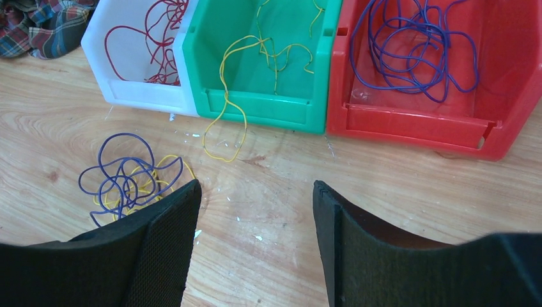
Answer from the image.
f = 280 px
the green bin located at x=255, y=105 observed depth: 9.2in
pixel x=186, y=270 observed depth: 4.8in
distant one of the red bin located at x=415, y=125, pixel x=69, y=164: Pixel x=69, y=164
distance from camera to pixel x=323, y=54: 7.4in
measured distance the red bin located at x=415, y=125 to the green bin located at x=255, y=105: 4.9in
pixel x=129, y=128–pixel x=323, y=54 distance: 9.7in
